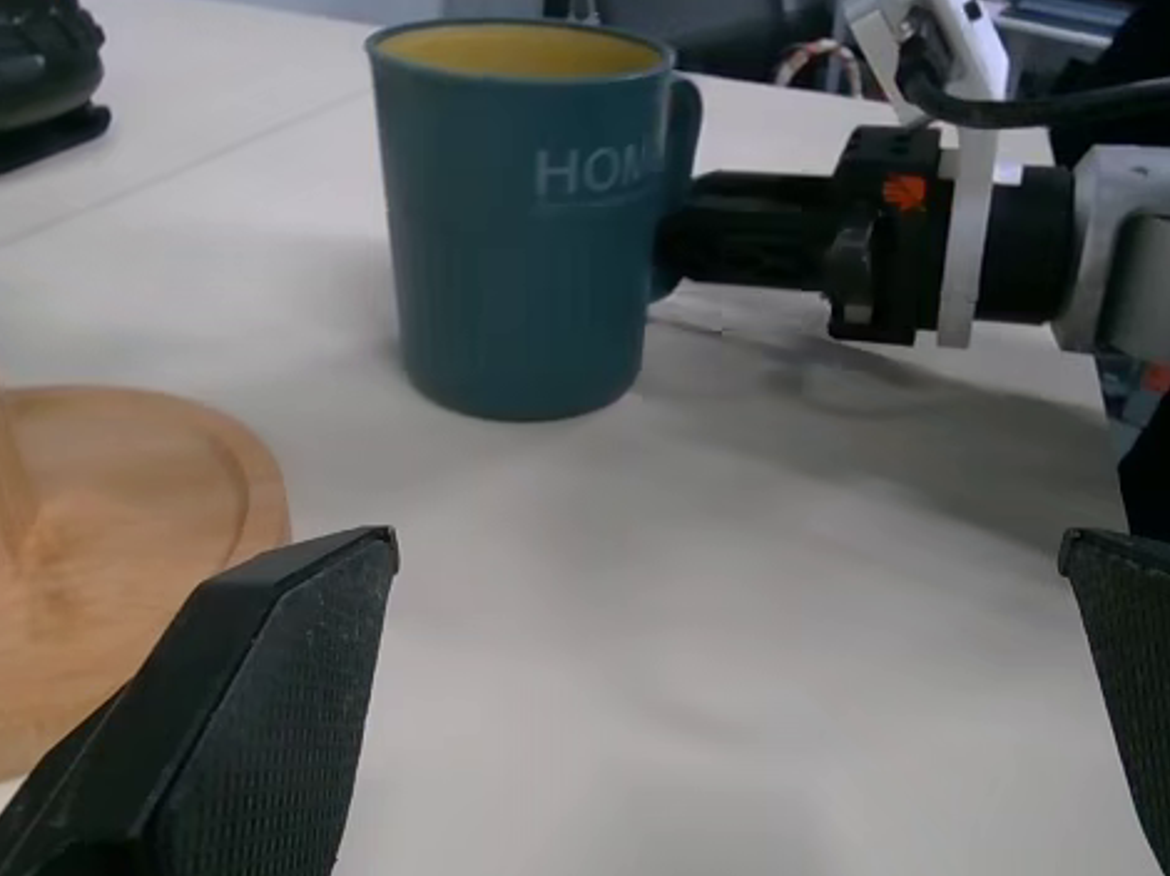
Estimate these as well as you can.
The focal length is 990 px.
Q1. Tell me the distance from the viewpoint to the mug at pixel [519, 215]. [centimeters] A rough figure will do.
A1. I'd say 24 cm.

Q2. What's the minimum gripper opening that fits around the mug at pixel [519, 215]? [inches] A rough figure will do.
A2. It's about 3 in across.

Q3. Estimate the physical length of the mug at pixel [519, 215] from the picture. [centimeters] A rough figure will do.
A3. 12 cm.

